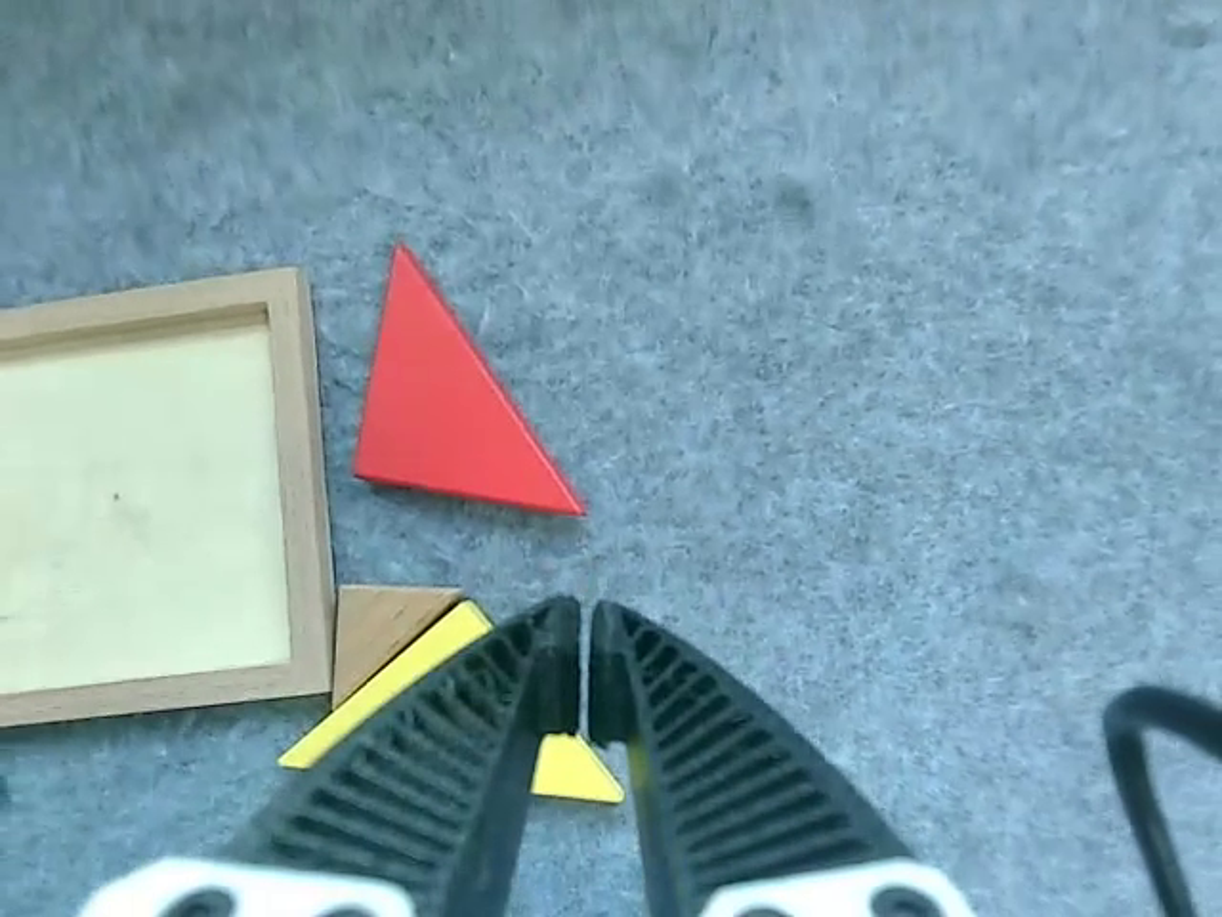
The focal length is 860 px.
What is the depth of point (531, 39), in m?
0.256
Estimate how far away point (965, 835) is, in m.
0.224
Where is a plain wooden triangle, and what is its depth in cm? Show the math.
Position in the image: (379, 619)
Endpoints: (343, 587), (398, 651)
Size in pixels = √((398 - 343)² + (651 - 587)²) = 84 px
True size ≈ 2.3 cm
Distance = focal length × true size / size in pixels = 860 × 2.3 / 84 = 23.5 cm
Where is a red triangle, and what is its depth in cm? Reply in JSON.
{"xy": [443, 430], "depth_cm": 23.7}
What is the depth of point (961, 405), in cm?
23.4
